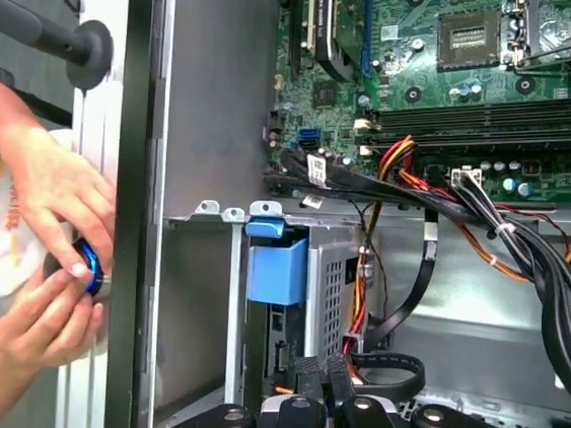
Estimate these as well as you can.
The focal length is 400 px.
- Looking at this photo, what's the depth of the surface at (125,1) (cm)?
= 46.5
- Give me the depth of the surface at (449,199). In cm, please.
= 23.7
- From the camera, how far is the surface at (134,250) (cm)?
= 20.6
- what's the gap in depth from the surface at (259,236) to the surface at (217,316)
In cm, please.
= 9.7
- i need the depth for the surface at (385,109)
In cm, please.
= 30.8
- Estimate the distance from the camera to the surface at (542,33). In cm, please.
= 25.9
